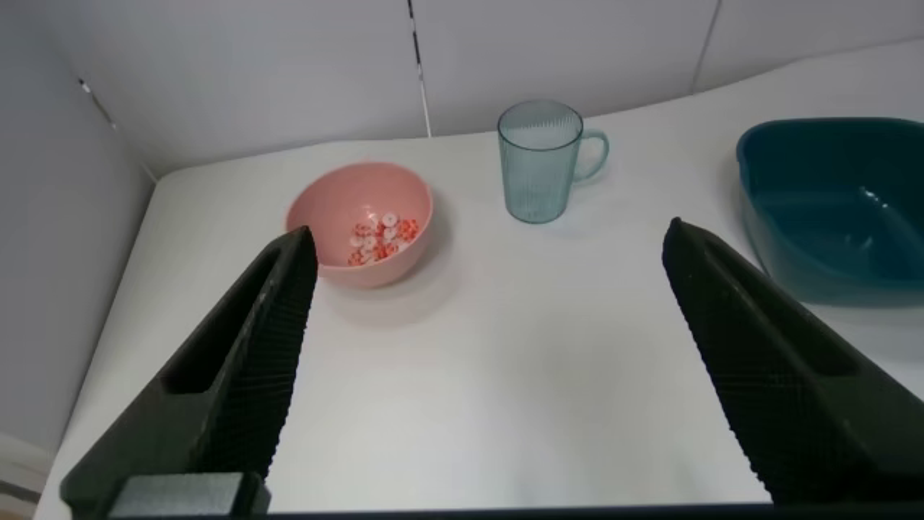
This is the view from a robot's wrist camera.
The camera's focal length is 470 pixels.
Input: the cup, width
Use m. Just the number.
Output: 0.098
